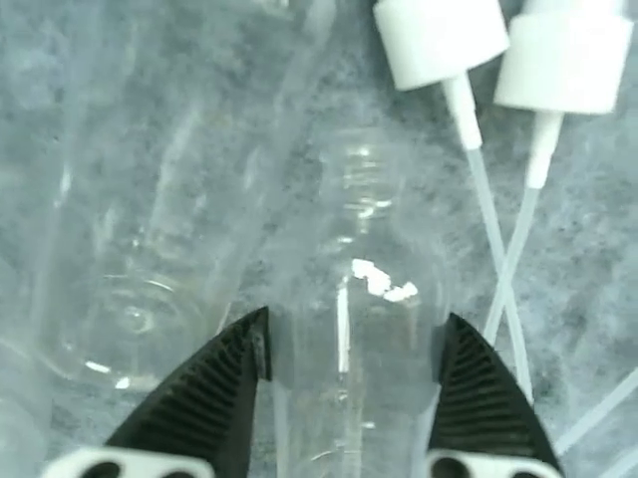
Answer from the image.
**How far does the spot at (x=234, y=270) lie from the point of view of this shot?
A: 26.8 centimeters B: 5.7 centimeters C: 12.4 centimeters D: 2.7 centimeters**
C

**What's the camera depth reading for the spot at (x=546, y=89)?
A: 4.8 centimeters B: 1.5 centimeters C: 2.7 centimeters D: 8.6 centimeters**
D

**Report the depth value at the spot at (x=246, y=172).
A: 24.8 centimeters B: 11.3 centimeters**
B

